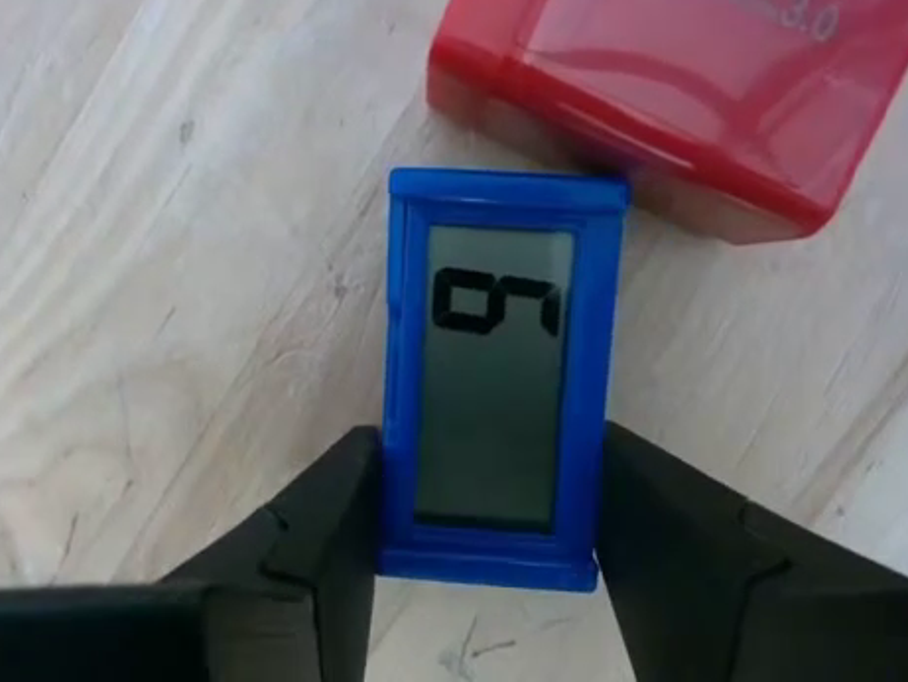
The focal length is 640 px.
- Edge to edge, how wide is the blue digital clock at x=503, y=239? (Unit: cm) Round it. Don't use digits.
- three centimetres
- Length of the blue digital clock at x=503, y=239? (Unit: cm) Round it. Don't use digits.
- six centimetres
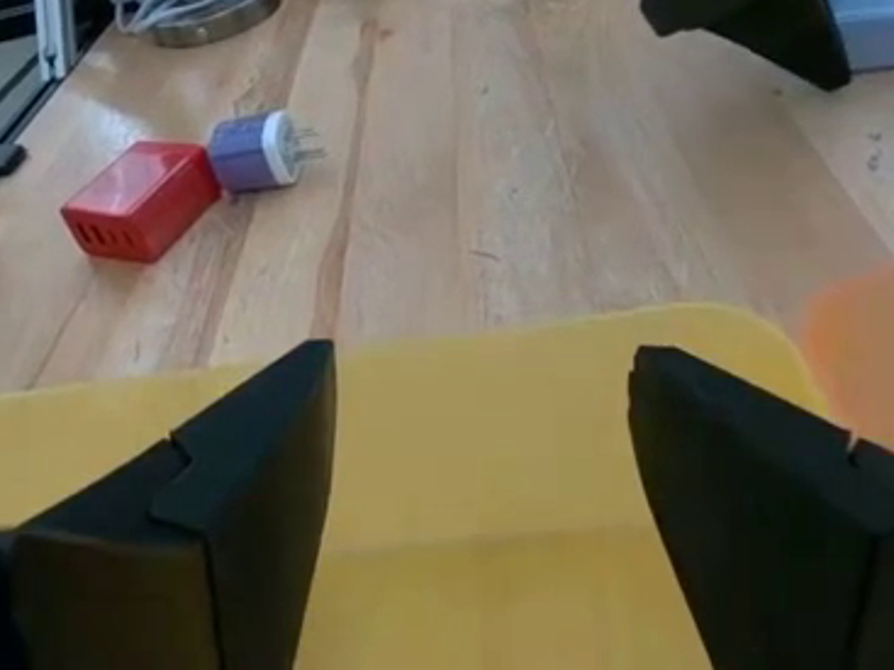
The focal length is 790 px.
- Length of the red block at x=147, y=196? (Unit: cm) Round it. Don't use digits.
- seven centimetres
